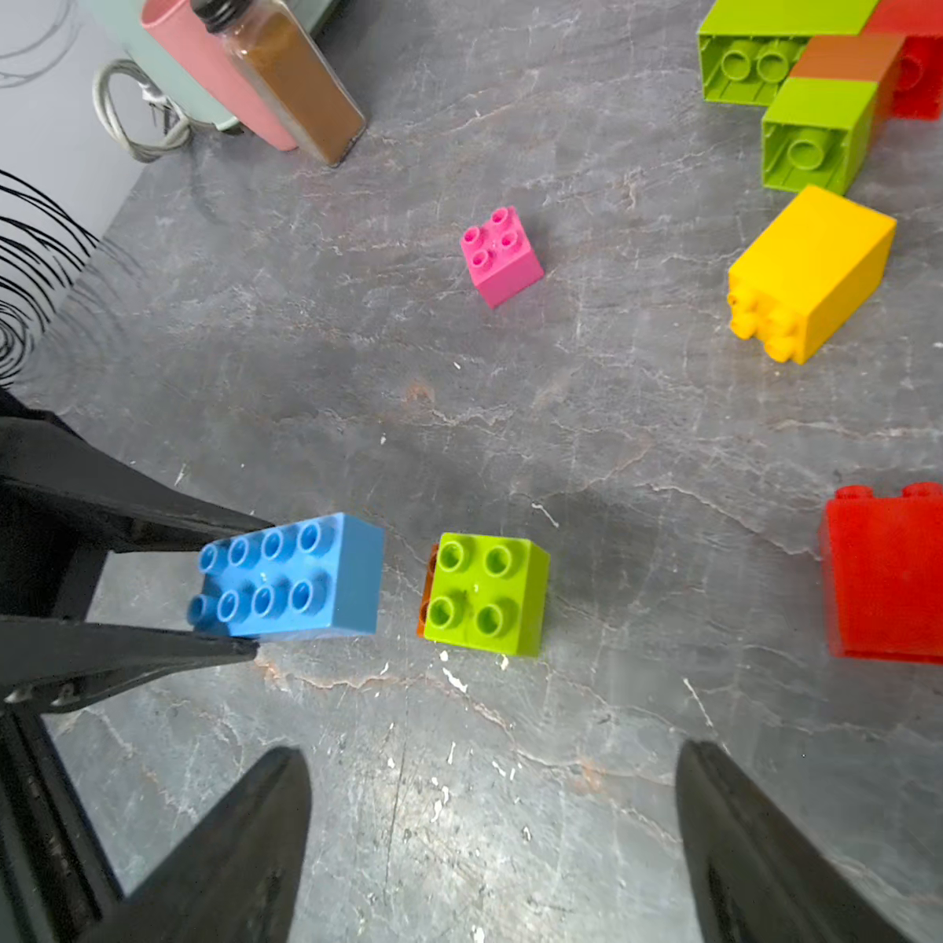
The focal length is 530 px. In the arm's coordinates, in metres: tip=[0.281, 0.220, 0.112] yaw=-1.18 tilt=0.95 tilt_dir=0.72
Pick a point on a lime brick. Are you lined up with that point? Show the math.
Lime brick: at (488, 594)
Spot straight below the gripper: (622, 747)
Offset right in the image: about -0.024 m
Offset up in the image: about 0.040 m
Image right, in the arm's axes = (cos(yaw), sin(yaw)) = (cos(-1.18), sin(-1.18)) = (0.381, -0.925)
Image up, in the arm's axes = (-sin(yaw), cos(yaw)) = (0.925, 0.381)
Move = offset right * image right + offset up * image up = -0.024 * (0.381, -0.925) + 0.040 * (0.925, 0.381) = (0.028, 0.037) m
New position = tip + move = (0.281, 0.220) + (0.028, 0.037) = (0.309, 0.257) m
Length of the move = sqrt(0.028^2 + 0.037^2) = 0.046 m
Lined up (within 0.02 m)? 0.046 >= 0.02, so no
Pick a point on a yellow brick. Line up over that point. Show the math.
Yellow brick: at (808, 269)
Spot straight below the gripper: (622, 747)
Offset right in the image: about 0.082 m
Offset up in the image: about 0.135 m
Image right, in the arm's axes = (cos(yaw), sin(yaw)) = (cos(-1.18), sin(-1.18)) = (0.381, -0.925)
Image up, in the arm's axes = (-sin(yaw), cos(yaw)) = (0.925, 0.381)
Move = offset right * image right + offset up * image up = 0.082 * (0.381, -0.925) + 0.135 * (0.925, 0.381) = (0.156, -0.024) m
New position = tip + move = (0.281, 0.220) + (0.156, -0.024) = (0.437, 0.196) m
Length of the move = sqrt(0.156^2 + (-0.024)^2) = 0.158 m
Lined up already (within 0.02 m)? 0.158 >= 0.02, so no
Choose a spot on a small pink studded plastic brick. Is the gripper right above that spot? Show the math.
Small pink studded plastic brick: at (499, 250)
Spot straight below the gripper: (622, 747)
Offset right in the image: about -0.035 m
Offset up in the image: about 0.203 m
Image right, in the arm's axes = (cos(yaw), sin(yaw)) = (cos(-1.18), sin(-1.18)) = (0.381, -0.925)
Image up, in the arm's axes = (-sin(yaw), cos(yaw)) = (0.925, 0.381)
Move = offset right * image right + offset up * image up = -0.035 * (0.381, -0.925) + 0.203 * (0.925, 0.381) = (0.174, 0.110) m
New position = tip + move = (0.281, 0.220) + (0.174, 0.110) = (0.455, 0.330) m
Length of the move = sqrt(0.174^2 + 0.110^2) = 0.206 m
Lined up (within 0.02 m)? 0.206 >= 0.02, so no
